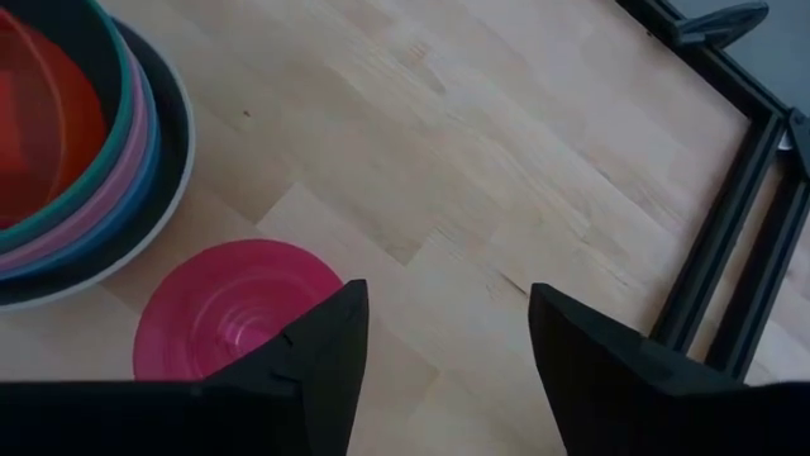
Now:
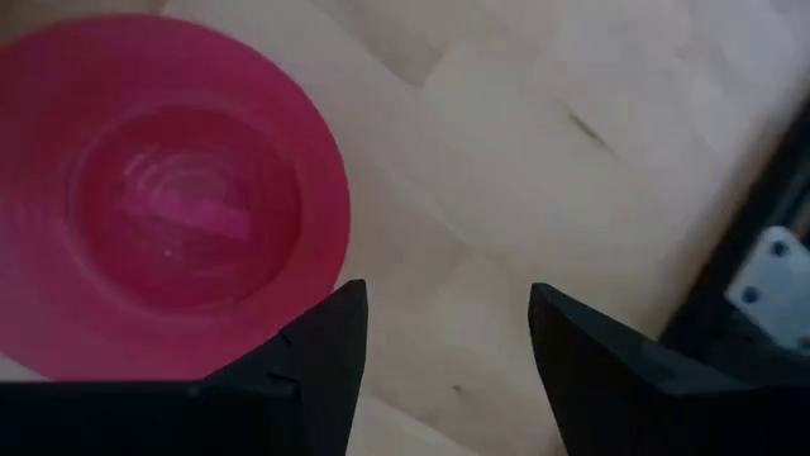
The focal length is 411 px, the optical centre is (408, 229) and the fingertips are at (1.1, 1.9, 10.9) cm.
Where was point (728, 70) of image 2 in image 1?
[621, 251]
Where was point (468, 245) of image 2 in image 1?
[440, 371]
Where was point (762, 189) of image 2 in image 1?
[659, 329]
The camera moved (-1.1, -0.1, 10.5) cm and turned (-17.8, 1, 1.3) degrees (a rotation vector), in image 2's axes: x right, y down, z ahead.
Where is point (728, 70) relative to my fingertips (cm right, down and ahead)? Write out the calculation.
In image 1: (621, 251)
Lens distortion: small
Without the rotation = (621, 251) rotated by (17.8, -1, -1.3) degrees = (618, 116)
Shift in x = 618 - 728 = -110 px
Pixels from centre = 618 - 408 = 210 px
Depth = (focal length * move right - pixels from centre * move ahead) / shift = (411 * (-1.1) - 210 * 10.5) / (-110) = (-452.1 - 2205) / (-110) = -2657.1 / (-110) = 24.2 cm
Right of the camera: about 19.1 cm
Down from the camera: about -9.5 cm
Offset = (right, down, depth) - fingertips = (19.1, -9.5, 24.2) - (1.1, 1.9, 10.9) = (18.0, -11.4, 13.3) cm
Would closing now pinch that exact spot? no
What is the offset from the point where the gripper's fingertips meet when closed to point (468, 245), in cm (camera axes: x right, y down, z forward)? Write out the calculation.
In image 1: (440, 371)
Lens distortion: small
Without the rotation = (440, 371) rotated by (17.8, -1, -1.3) degrees = (433, 237)
Shift in x = 433 - 468 = -35 px
Pixels from centre = 433 - 408 = 25 px
Depth = (focal length * move right - pixels from centre * move ahead) / shift = (411 * (-1.1) - 25 * 10.5) / (-35) = (-452.1 - 262.5) / (-35) = -714.6 / (-35) = 20.4 cm
Right of the camera = (x - centre x) * depth / focal length = (468 - 408) * 20.4 / 411 = 3.0 cm
Down from the camera = (y - centre y) * depth / focal length = (245 - 229) * 20.4 / 411 = 0.8 cm
Offset = (right, down, depth) - fingertips = (3.0, 0.8, 20.4) - (1.1, 1.9, 10.9) = (1.9, -1.1, 9.5) cm
Would closing now pinch that exact spot? no
